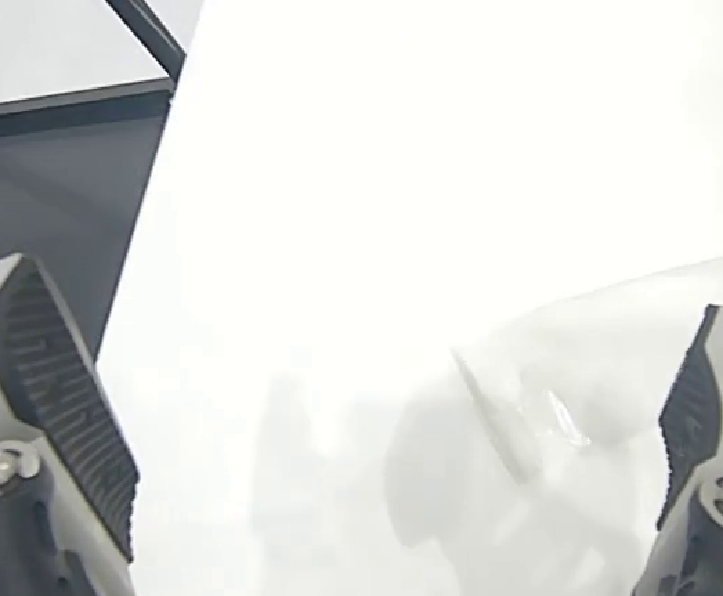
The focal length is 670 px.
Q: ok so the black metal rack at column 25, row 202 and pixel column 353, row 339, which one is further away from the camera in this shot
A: That's the black metal rack at column 25, row 202.
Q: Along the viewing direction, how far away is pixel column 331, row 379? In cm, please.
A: I'd estimate 24.5 centimetres.
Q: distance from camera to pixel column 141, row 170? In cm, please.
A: Somewhere near 61.4 centimetres.
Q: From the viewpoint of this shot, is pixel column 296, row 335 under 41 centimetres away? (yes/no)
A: yes
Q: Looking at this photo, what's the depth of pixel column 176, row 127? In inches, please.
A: Approximately 12.6 inches.
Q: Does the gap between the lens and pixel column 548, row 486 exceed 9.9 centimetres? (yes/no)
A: yes
